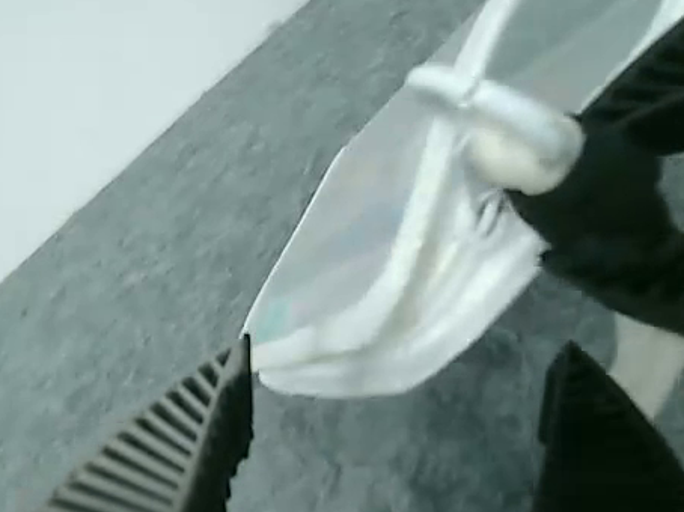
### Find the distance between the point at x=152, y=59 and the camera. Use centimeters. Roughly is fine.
The depth is 46 centimeters.

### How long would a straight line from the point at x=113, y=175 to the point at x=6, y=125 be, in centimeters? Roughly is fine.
That's roughly 8 centimeters.

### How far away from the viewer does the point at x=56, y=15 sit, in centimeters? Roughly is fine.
Approximately 41 centimeters.

